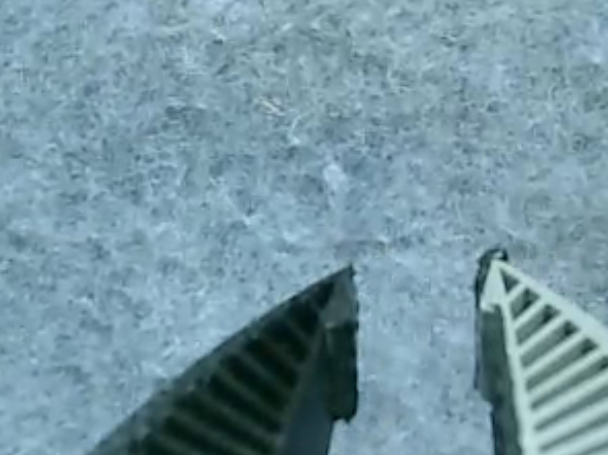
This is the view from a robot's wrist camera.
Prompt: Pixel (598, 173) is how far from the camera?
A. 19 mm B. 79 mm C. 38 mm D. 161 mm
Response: D.

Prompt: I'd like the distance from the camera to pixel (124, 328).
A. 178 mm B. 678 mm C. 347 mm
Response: A.

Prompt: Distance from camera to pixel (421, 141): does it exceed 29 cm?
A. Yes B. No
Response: B.

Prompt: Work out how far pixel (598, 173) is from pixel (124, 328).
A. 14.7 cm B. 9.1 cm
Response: B.

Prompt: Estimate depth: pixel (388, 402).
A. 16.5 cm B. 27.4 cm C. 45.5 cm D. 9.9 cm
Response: A.

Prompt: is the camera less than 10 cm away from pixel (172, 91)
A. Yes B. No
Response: B.

